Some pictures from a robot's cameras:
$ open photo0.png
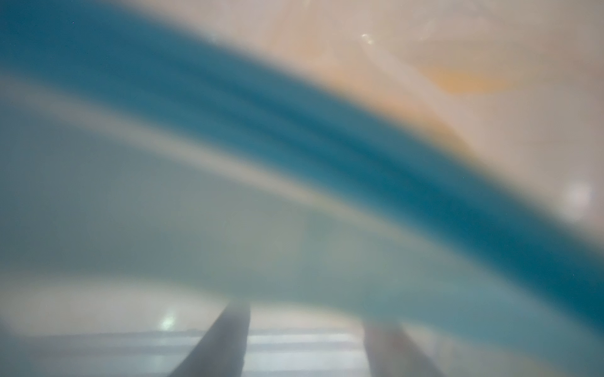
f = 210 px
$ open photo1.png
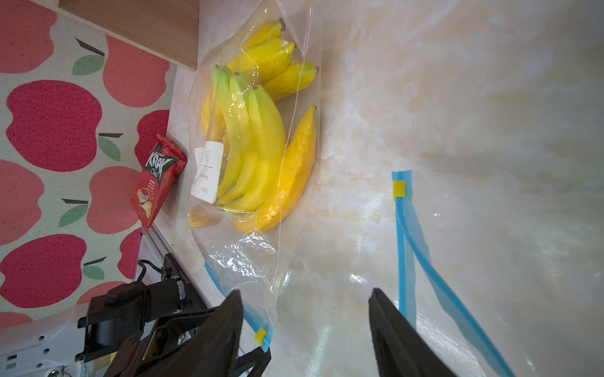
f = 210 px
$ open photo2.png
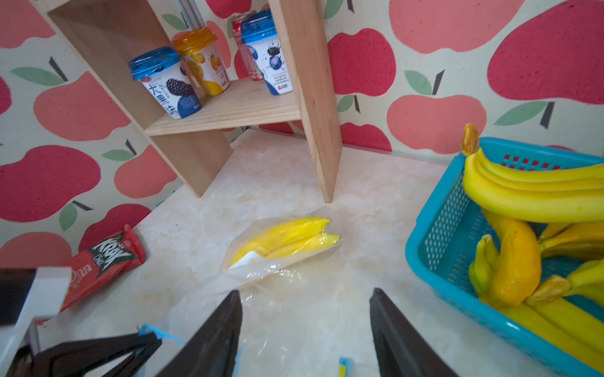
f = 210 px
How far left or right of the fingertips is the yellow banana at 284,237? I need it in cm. left 3.4 cm
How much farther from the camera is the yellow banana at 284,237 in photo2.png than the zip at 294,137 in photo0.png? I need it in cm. 15.5 cm
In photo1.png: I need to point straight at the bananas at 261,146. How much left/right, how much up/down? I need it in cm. left 4.5 cm, up 2.2 cm
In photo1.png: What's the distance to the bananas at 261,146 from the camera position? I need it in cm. 21.5 cm
